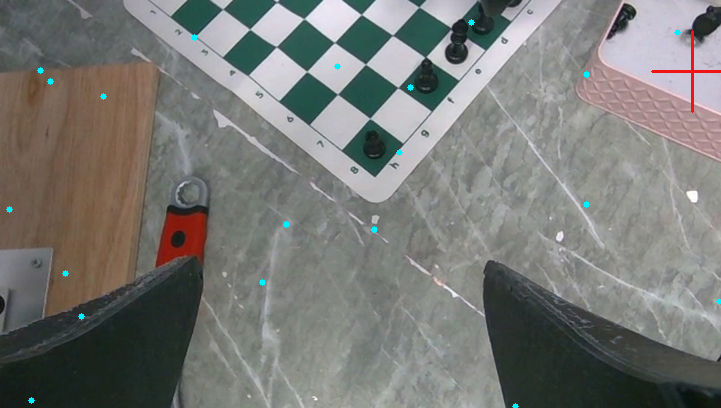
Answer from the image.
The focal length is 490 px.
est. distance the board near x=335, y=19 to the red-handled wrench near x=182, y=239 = 23.7 centimetres
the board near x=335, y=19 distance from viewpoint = 44.8 centimetres
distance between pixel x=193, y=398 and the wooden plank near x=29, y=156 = 25.8 centimetres
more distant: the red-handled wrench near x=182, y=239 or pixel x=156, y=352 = the red-handled wrench near x=182, y=239
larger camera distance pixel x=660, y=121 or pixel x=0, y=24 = pixel x=0, y=24
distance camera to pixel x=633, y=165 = 38.3 centimetres
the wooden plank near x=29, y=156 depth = 42.6 centimetres
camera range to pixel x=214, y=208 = 40.7 centimetres
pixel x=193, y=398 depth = 36.5 centimetres
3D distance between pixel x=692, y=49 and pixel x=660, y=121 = 8.5 centimetres
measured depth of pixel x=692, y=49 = 40.4 centimetres
